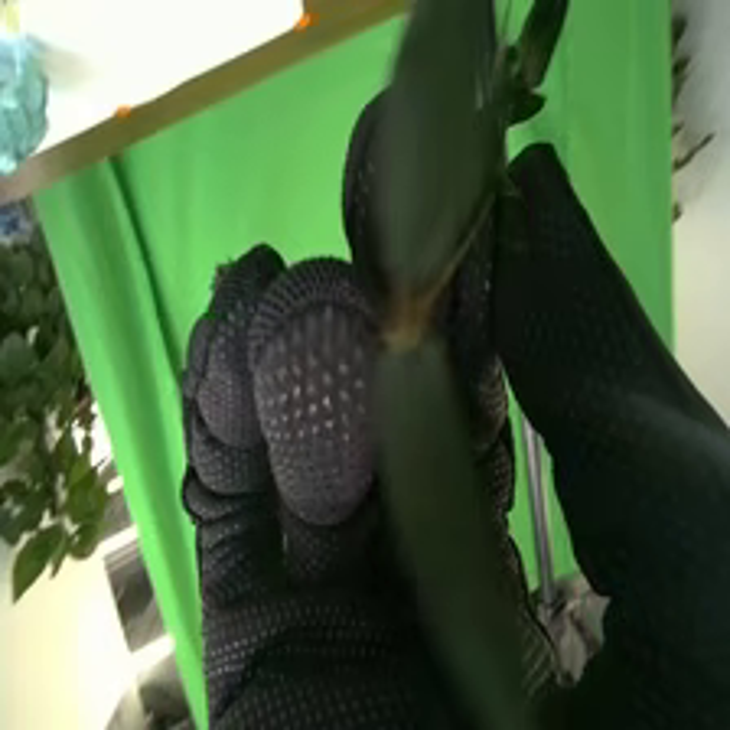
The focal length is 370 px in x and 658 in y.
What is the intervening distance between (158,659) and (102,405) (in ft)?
9.147

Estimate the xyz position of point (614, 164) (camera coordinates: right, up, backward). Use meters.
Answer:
(0.839, 0.381, -1.246)

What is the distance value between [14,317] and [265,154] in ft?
6.885

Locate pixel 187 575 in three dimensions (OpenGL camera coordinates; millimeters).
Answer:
(-646, -426, -1305)

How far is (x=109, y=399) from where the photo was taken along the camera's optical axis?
1.193m

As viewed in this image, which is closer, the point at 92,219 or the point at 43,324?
the point at 92,219

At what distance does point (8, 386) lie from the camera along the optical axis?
7.162ft

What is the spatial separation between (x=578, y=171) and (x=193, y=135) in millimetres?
1255

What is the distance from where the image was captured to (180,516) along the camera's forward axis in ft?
4.222

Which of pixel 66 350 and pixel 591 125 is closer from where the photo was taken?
pixel 591 125

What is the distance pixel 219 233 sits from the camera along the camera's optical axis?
1.167 meters

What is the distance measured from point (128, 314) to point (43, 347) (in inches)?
64.73

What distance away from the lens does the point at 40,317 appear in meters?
2.279

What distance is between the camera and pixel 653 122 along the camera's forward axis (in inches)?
47.52

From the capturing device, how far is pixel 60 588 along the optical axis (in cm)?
257.6

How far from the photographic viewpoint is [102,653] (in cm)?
287.6

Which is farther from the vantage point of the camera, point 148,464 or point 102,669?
point 102,669

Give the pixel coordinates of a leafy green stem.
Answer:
(428, 474)
